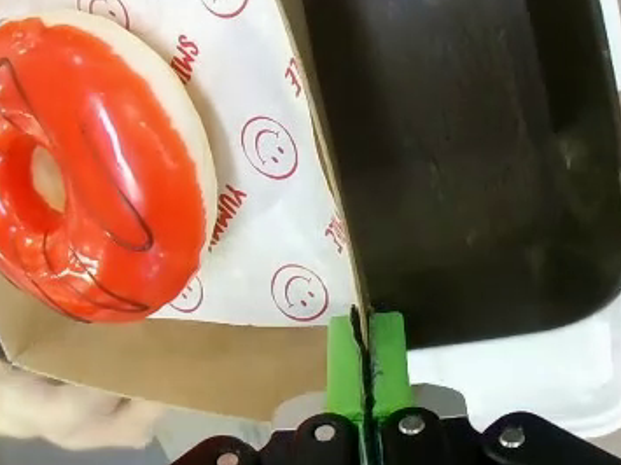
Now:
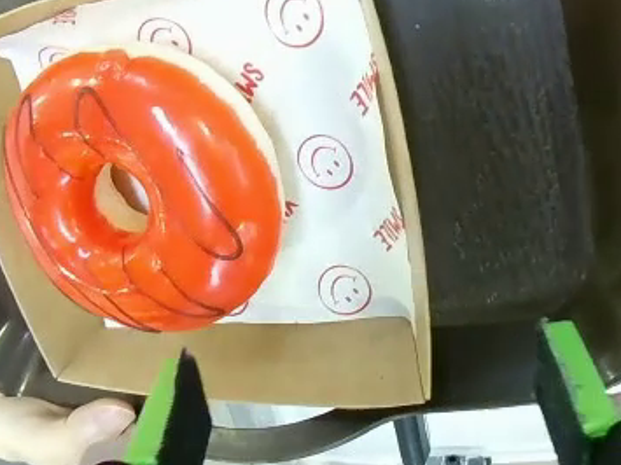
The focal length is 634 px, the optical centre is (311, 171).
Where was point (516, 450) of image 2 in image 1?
hidden
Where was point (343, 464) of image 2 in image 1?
hidden
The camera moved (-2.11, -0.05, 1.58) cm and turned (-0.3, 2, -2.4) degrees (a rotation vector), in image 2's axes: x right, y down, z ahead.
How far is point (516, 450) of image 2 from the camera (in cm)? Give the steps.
Match in image 1: hidden, so can't triangulate
Estimated depth ≈ 45.7 cm
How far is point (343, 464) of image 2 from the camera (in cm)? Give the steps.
Match in image 1: hidden, so can't triangulate
Estimated depth ≈ 54.2 cm
